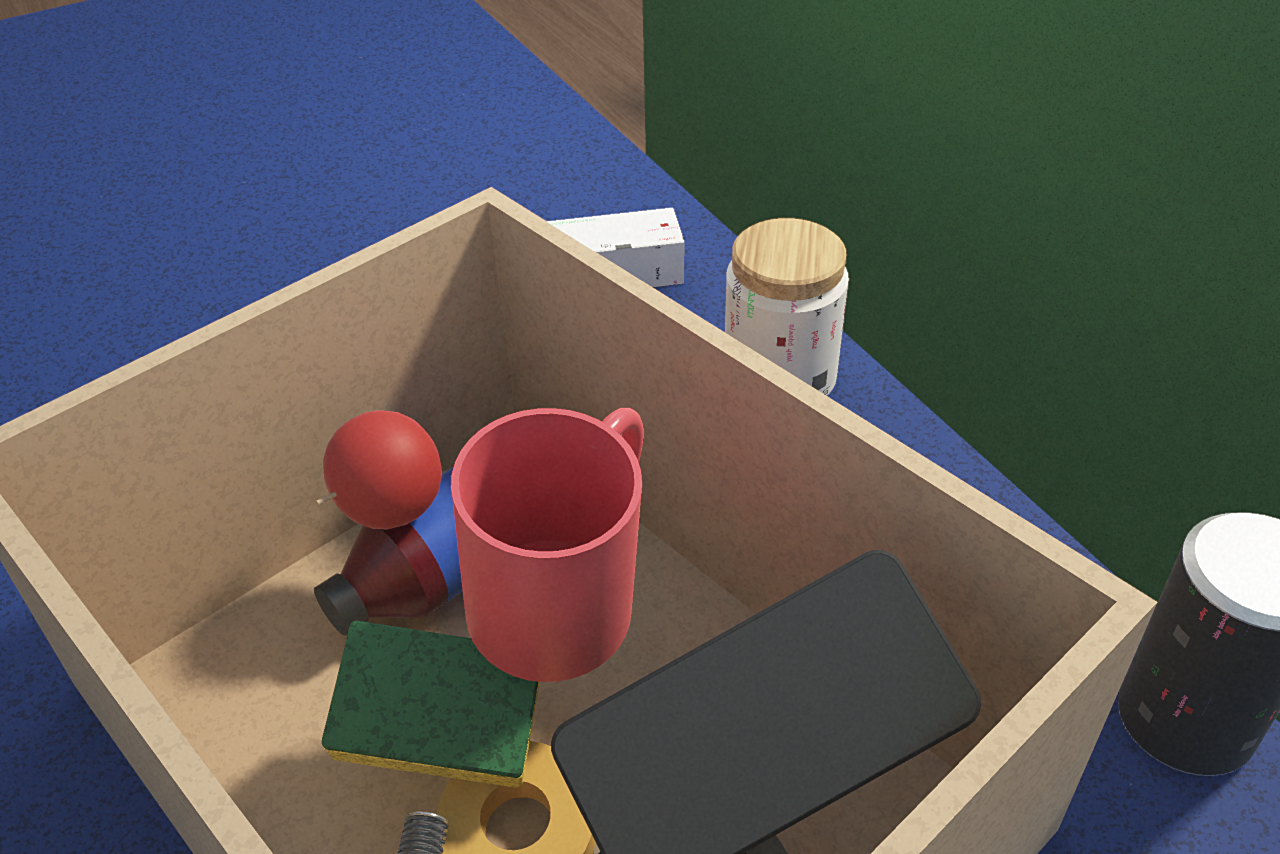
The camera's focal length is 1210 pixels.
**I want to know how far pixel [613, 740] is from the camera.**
I'd estimate 18.7in.

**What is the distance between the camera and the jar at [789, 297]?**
The camera is 27.9in from the jar at [789, 297].

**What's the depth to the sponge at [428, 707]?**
It's about 21.0in away.

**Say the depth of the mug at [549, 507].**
The depth is 22.1in.

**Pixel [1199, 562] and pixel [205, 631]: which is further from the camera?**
I think pixel [205, 631].

